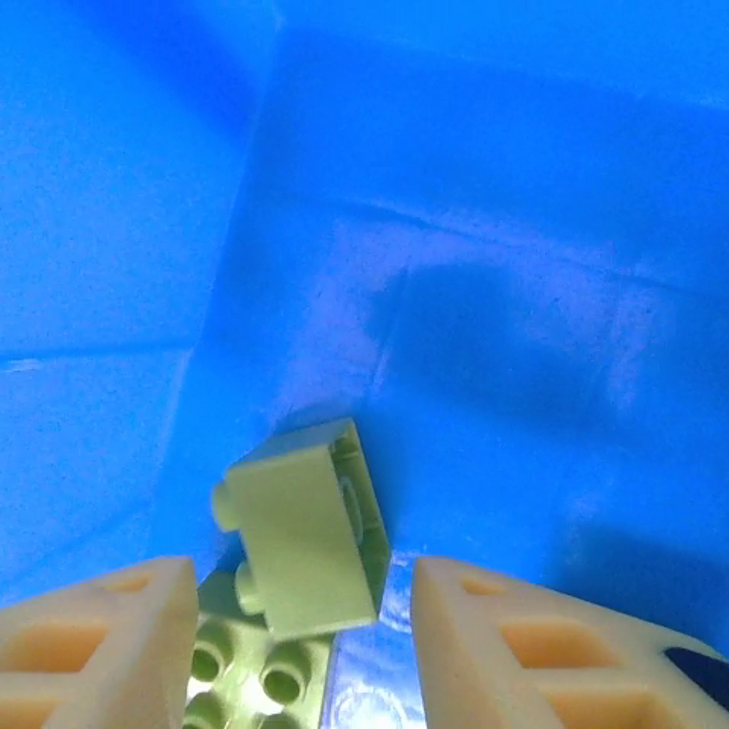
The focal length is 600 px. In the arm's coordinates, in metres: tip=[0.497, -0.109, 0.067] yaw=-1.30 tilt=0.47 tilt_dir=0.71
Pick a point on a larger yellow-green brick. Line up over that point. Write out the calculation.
Larger yellow-green brick: at (257, 669)
Where the gripper would land: (312, 571)
Offset right in the picture ≈ -0.014 m
Offset up in the picture ≈ -0.026 m
Picture right, in the arm's axes = (cos(yaw), sin(yaw)) = (cos(-1.30), sin(-1.30)) = (0.267, -0.964)
Picture up, in the arm's axes = (-sin(yaw), cos(yaw)) = (0.964, 0.267)
Move = offset right * picture right + offset up * picture up = -0.014 * (0.267, -0.964) + (-0.026) * (0.964, 0.267) = (-0.029, 0.007) m
New position = tip + move = (0.497, -0.109) + (-0.029, 0.007) = (0.468, -0.102) m
Length of the move = sqrt((-0.029)^2 + 0.007^2) = 0.030 m
Already lined up (within 0.02 m)? 0.030 >= 0.02, so no
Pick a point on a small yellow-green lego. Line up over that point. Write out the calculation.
Small yellow-green lego: at (301, 533)
Where the gripper would land: (312, 571)
Offset right in the picture ≈ -0.002 m
Offset up in the picture ≈ 0.006 m
Picture right, in the arm's axes = (cos(yaw), sin(yaw)) = (cos(-1.30), sin(-1.30)) = (0.267, -0.964)
Picture up, in the arm's axes = (-sin(yaw), cos(yaw)) = (0.964, 0.267)
Move = offset right * picture right + offset up * picture up = -0.002 * (0.267, -0.964) + 0.006 * (0.964, 0.267) = (0.005, 0.004) m
New position = tip + move = (0.497, -0.109) + (0.005, 0.004) = (0.502, -0.105) m
Length of the move = sqrt(0.005^2 + 0.004^2) = 0.006 m
Already lined up (within 0.02 m)? 0.006 < 0.02, so yes
